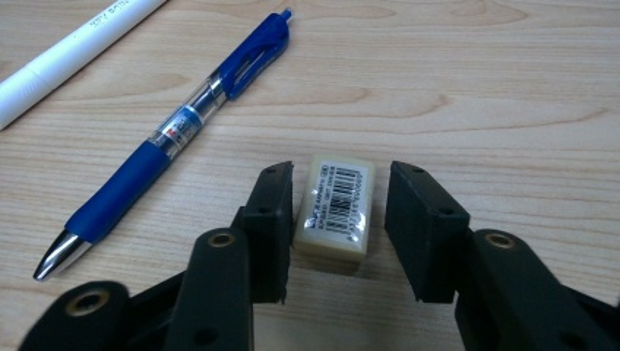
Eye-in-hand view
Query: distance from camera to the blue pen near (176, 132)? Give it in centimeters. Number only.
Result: 12.0
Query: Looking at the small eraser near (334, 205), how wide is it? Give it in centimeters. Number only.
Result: 2.1
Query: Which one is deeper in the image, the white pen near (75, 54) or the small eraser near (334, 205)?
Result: white pen
